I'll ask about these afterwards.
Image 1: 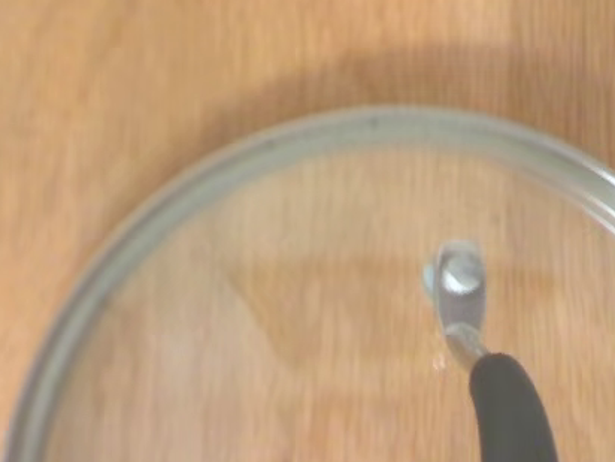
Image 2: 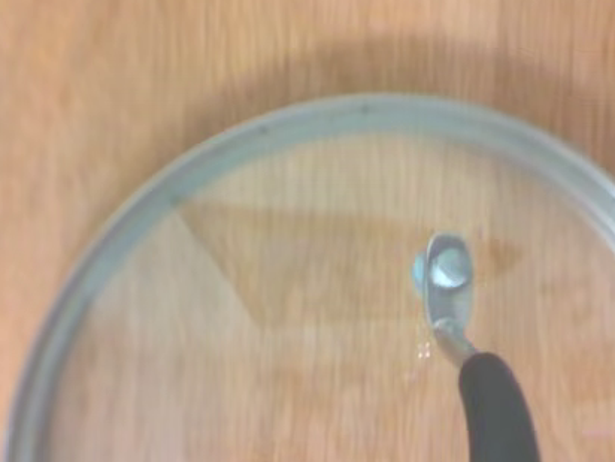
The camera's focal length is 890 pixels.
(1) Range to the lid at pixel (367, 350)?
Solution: approximately 0.226 meters
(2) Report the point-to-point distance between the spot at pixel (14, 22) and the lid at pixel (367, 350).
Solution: approximately 0.116 meters
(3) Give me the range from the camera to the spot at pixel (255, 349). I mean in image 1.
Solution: approximately 0.215 meters
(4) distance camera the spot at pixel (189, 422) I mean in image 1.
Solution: approximately 0.212 meters
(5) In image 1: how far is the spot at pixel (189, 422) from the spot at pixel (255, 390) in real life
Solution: approximately 0.017 meters
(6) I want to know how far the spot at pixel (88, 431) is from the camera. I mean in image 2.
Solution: approximately 0.214 meters
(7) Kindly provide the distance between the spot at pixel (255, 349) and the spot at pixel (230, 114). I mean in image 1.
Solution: approximately 0.057 meters
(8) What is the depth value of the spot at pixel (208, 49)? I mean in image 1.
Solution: approximately 0.217 meters
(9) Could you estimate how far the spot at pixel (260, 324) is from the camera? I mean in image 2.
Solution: approximately 0.221 meters
